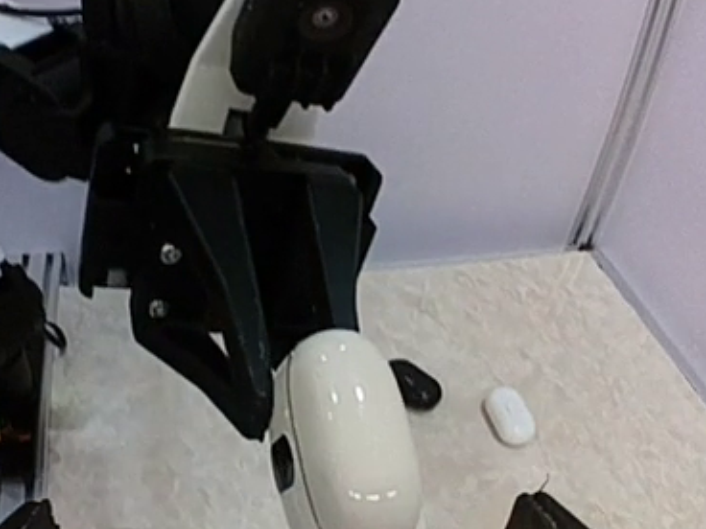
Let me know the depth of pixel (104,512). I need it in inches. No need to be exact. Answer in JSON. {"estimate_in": 19}
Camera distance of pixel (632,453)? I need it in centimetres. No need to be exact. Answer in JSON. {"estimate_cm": 62}
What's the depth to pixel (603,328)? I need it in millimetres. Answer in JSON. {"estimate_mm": 774}
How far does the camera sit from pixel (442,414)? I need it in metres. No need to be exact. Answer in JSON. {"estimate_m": 0.64}
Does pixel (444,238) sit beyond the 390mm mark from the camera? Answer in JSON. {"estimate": true}
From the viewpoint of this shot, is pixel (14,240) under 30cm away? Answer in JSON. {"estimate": false}
